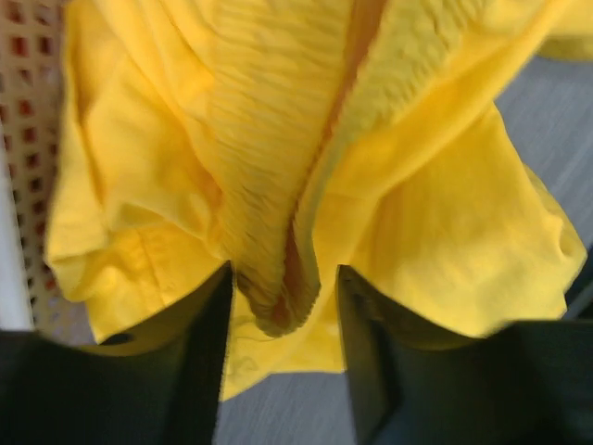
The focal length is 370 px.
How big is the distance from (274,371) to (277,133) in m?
0.185

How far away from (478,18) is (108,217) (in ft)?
0.478

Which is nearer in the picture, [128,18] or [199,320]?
[199,320]

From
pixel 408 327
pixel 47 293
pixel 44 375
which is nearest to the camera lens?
pixel 44 375

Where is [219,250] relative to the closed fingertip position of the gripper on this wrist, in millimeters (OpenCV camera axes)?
(-31, -7, 11)

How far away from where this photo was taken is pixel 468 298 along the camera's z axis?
14.5 centimetres

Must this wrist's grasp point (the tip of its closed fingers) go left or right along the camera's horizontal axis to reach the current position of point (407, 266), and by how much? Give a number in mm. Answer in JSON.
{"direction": "right", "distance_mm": 49}

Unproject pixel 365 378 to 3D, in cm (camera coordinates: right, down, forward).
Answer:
(1.8, 4.0, 9.5)

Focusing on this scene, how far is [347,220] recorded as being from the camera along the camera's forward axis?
0.523 ft

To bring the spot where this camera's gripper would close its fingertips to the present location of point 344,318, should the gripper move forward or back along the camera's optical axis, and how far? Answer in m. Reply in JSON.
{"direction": "back", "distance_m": 0.022}

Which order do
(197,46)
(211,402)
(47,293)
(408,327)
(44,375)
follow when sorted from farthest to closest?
(47,293)
(197,46)
(211,402)
(408,327)
(44,375)

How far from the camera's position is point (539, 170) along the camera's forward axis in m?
0.163

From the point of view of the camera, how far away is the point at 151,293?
185mm

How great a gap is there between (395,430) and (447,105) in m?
0.107

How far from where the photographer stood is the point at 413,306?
15.4 cm

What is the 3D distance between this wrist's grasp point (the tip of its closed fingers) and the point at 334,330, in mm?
80

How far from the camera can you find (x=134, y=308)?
0.607 ft

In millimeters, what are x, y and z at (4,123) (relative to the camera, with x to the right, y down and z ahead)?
(-92, -31, 112)

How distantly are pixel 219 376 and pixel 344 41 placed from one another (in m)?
0.107

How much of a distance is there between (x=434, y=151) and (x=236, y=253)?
8.6cm

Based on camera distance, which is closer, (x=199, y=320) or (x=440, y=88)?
(x=199, y=320)

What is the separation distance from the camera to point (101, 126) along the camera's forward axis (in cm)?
13.8

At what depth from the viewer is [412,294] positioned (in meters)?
0.152

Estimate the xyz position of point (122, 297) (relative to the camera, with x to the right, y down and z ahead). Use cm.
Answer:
(-8.9, 3.7, 18.5)

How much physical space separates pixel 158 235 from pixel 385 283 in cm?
10.9

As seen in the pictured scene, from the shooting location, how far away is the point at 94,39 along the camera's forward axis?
0.137m

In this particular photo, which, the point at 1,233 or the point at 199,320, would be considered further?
the point at 1,233
